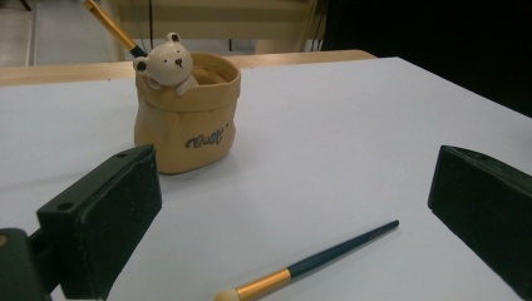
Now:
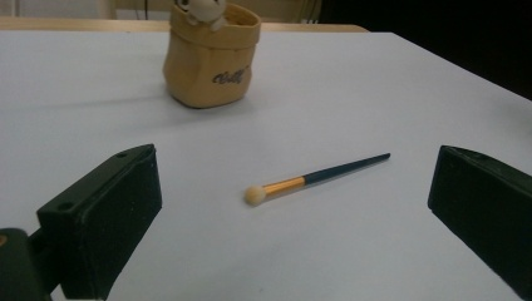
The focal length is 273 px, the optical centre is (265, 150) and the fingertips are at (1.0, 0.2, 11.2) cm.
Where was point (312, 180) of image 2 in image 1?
[301, 271]
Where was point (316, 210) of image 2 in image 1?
out of view
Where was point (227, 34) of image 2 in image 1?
[197, 96]
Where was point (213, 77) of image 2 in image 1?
[186, 141]
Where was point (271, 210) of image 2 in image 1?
out of view
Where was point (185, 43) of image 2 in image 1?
[150, 107]
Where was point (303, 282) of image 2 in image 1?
out of view
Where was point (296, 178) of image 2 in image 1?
[280, 272]
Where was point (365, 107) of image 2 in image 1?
[369, 155]
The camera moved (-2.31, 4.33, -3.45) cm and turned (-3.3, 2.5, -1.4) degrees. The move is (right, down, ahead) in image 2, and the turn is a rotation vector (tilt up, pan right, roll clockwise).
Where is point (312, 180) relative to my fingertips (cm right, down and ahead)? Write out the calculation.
Same point in image 1: (301, 271)
Lens distortion: small
Without the rotation = (301, 271) rotated by (3.3, -2.5, 1.4) degrees = (286, 253)
Disparity in y = 253 - 180 = 73 px
Pixels from centre = 253 - 150 = 103 px
Depth = (focal length × move down - pixels from centre × move ahead) / disparity = (273 × 4.33 - 103 × (-3.45)) / 73 = (1182.09 - (-355.35)) / 73 = 1537.44 / 73 = 21.1 cm
Right of the camera = (x - centre x) × depth / focal length = (312 - 265) × 21.1 / 273 = 3.6 cm
Down from the camera = (y - centre y) × depth / focal length = (180 - 150) × 21.1 / 273 = 2.3 cm
From the fingertips = (right, down, depth) - fingertips = (3.6, 2.3, 21.1) - (1.0, 0.2, 11.2) = (2.6, 2.1, 9.9) cm
Between the fingers? no
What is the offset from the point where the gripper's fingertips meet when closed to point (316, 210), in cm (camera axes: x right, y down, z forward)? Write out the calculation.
Same point in image 1: out of view, so can't triangulate
Depth ≈ 19.5 cm
Right of the camera = (x - centre x) × depth / focal length = (316 - 265) × 19.5 / 273 = 3.6 cm
Down from the camera = (y - centre y) × depth / focal length = (210 - 150) × 19.5 / 273 = 4.3 cm
From the fingertips = (right, down, depth) - fingertips = (3.6, 4.3, 19.5) - (1.0, 0.2, 11.2) = (2.6, 4.1, 8.3) cm
Between the fingers? no
